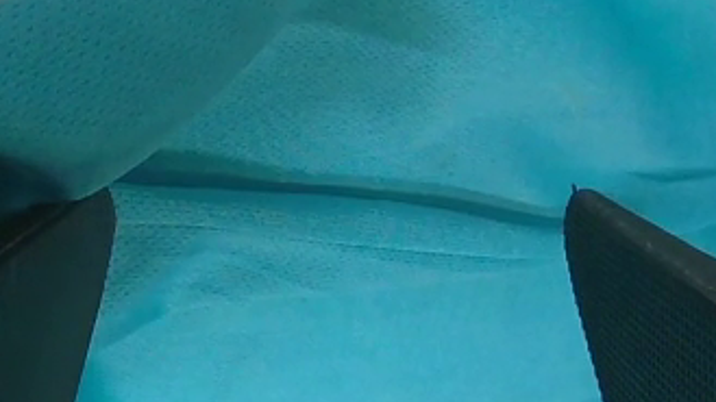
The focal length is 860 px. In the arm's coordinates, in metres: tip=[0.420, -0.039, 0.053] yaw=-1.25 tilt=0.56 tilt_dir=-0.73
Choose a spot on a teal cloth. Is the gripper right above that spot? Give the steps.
Teal cloth: at (340, 107)
Where the gripper would land: (262, 119)
Gap right in the image ≈ 0.017 m
Gap up in the image ≈ -0.003 m
Image right, in the arm's axes = (cos(yaw), sin(yaw)) = (cos(-1.25), sin(-1.25)) = (0.315, -0.949)
Image up, in the arm's axes = (-sin(yaw), cos(yaw)) = (0.949, 0.315)
Move = gap right × image right + gap up × image up = 0.017 × (0.315, -0.949) + (-0.003) × (0.949, 0.315) = (0.003, -0.017) m
New position = tip + move = (0.420, -0.039) + (0.003, -0.017) = (0.423, -0.056) m
Distance to move = √(0.003² + (-0.017)²) = 0.017 m
Lined up (within 0.02 m)? 0.017 < 0.02, so yes
